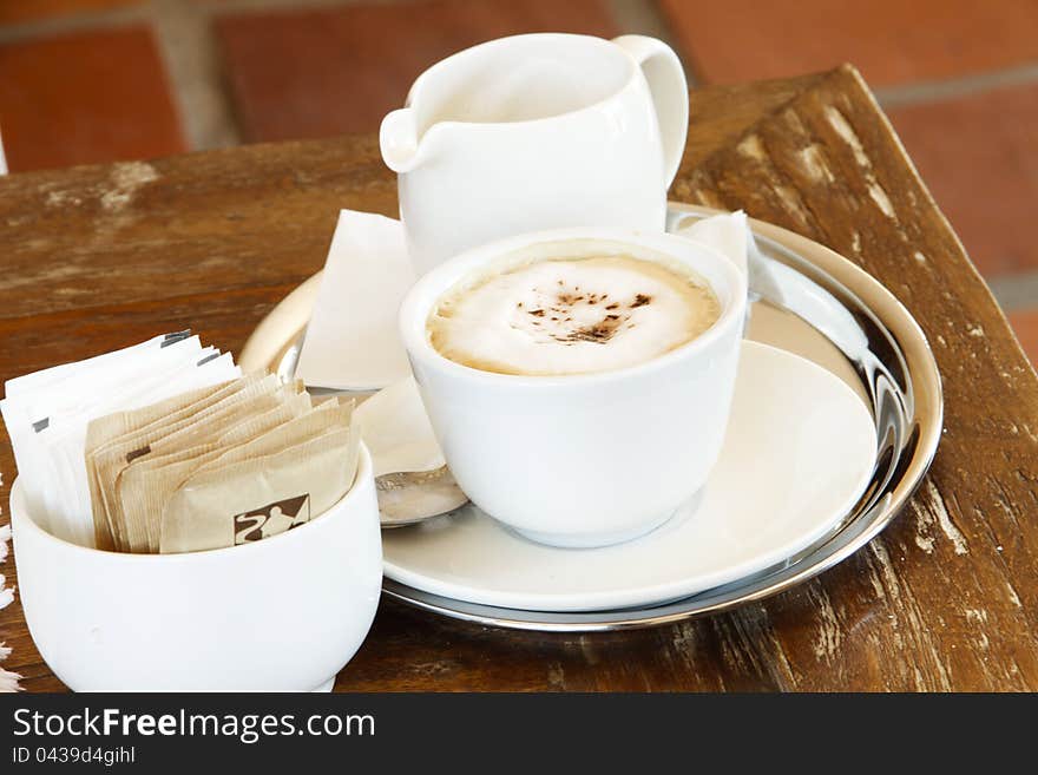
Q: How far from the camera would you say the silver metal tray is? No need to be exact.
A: about 74 cm
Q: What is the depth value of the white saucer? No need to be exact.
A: about 61 cm
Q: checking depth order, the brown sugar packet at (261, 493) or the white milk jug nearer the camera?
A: the brown sugar packet
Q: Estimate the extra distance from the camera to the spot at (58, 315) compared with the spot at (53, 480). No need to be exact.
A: about 23 cm
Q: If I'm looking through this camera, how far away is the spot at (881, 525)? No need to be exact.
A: about 61 cm
